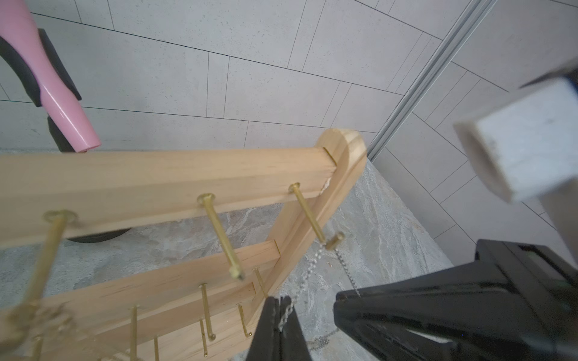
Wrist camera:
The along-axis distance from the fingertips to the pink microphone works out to 0.13 m.
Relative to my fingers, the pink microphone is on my left.
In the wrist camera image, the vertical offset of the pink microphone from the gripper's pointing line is 0.07 m up.
